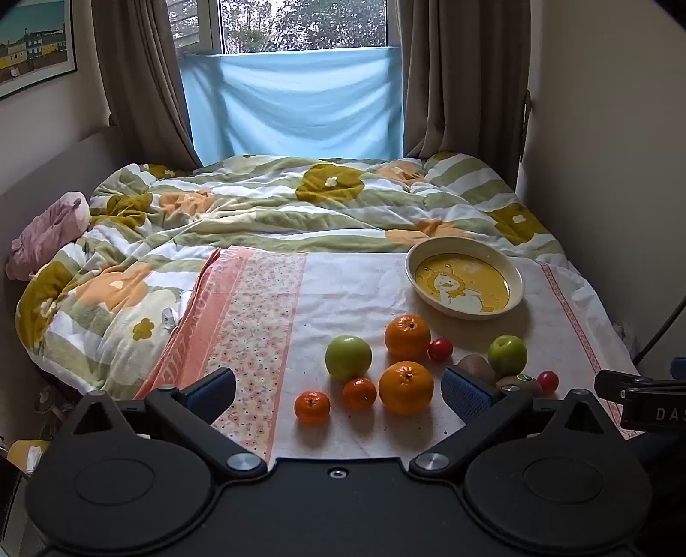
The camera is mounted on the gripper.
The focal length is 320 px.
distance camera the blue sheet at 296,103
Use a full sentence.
The range from the camera to the blue sheet at 296,103 is 142.2 centimetres.
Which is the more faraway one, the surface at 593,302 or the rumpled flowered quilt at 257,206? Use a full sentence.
In terms of distance to the camera, between the surface at 593,302 and the rumpled flowered quilt at 257,206 the larger belongs to the rumpled flowered quilt at 257,206.
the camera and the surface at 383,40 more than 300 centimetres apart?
No.
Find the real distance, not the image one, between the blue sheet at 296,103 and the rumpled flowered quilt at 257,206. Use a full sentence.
Taking depth into account, the blue sheet at 296,103 and the rumpled flowered quilt at 257,206 are 75.7 centimetres apart.
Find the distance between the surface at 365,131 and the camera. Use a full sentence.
Measured from the camera, the surface at 365,131 is 151.3 centimetres away.
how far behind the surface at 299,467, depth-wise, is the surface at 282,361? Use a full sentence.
Behind the surface at 299,467, at a greater camera distance, sits the surface at 282,361, by 34.1 centimetres.
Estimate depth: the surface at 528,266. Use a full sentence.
Seen from the camera, the surface at 528,266 lies at a depth of 53.1 centimetres.
